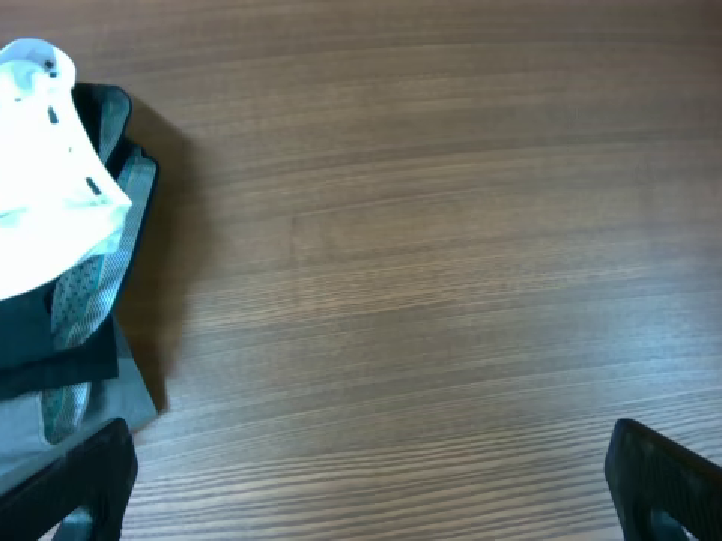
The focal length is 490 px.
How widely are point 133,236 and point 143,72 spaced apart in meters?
0.215

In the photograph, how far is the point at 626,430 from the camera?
0.291 ft

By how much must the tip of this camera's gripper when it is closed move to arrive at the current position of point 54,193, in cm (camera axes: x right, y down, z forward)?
(-21.3, -8.7, 24.6)

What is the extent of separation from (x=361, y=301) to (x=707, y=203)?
1.280ft

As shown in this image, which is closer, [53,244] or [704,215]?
[53,244]

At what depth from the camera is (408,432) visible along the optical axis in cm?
43.6

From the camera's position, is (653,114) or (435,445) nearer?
(435,445)

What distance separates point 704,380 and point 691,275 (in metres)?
0.106

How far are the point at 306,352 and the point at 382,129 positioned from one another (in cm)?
24.1

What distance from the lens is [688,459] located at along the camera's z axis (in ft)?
0.240

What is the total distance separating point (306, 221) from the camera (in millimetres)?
480

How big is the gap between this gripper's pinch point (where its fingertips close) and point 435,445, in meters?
0.367

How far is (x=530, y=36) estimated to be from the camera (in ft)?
1.805

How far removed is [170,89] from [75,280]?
0.781 ft

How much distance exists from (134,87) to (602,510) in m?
0.609

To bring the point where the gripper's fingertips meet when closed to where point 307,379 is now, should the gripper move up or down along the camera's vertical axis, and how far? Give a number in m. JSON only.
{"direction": "down", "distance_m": 0.064}

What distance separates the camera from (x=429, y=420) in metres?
0.440

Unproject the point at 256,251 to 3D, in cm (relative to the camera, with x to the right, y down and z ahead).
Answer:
(-9.9, -1.8, 47.0)

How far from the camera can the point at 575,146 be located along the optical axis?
518 mm

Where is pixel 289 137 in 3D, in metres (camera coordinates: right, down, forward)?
(-0.072, -0.136, 0.501)

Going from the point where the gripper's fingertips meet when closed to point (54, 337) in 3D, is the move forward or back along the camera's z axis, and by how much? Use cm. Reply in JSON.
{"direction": "forward", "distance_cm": 23.9}

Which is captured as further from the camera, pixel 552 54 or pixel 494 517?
pixel 552 54

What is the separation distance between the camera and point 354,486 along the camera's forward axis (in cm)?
42.3

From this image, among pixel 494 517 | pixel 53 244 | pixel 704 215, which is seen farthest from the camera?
pixel 704 215

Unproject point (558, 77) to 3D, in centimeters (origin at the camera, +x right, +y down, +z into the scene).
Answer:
(22.2, -21.7, 53.9)

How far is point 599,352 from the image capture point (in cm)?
46.5

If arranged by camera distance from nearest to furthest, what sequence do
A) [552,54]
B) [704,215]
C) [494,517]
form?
[494,517] → [704,215] → [552,54]
